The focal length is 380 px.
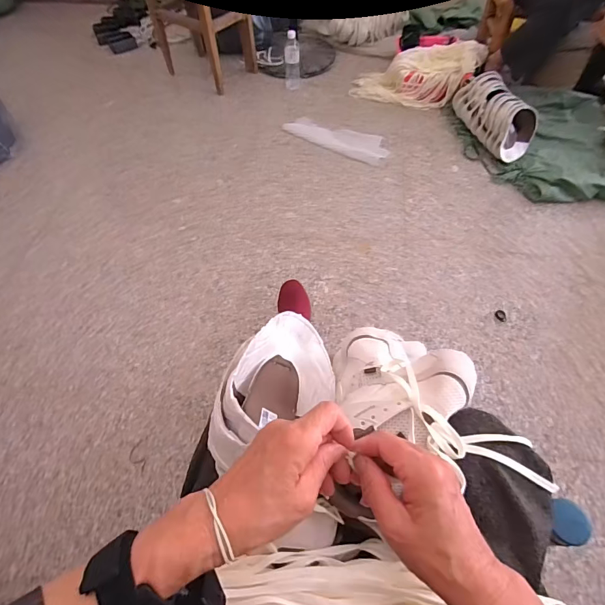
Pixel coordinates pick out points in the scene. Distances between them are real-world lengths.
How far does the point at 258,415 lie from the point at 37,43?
7.208ft

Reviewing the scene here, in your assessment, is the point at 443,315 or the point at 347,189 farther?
the point at 347,189

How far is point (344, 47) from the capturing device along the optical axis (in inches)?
70.00

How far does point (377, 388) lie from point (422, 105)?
1.479 meters

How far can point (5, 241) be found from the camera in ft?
3.641

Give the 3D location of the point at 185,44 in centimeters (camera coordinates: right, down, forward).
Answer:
(-56.0, -123.3, 181.3)

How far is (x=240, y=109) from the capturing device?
154.9 centimetres

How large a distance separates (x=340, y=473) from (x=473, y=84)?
1643 millimetres

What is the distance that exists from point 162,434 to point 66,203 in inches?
33.56

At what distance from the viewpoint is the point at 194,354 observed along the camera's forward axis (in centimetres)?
95.7

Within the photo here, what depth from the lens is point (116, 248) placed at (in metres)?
1.132

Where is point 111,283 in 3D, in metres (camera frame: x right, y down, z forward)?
(-0.538, -0.052, 1.067)

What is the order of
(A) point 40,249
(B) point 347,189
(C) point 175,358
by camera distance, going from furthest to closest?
(B) point 347,189 → (A) point 40,249 → (C) point 175,358

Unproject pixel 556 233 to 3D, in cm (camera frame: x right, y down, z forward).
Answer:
(79.6, -21.8, 118.9)

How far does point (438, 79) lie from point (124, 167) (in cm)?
125.3

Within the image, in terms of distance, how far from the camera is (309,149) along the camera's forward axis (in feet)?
4.657

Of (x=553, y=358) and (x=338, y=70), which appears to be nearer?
(x=553, y=358)

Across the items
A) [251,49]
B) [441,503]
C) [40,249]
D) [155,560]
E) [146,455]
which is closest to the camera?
[155,560]

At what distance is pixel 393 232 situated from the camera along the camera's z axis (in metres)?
1.189

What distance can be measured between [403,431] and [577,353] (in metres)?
0.818

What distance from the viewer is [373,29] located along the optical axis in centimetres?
178.2

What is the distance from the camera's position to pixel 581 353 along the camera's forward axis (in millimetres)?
964

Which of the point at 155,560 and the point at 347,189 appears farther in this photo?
the point at 347,189
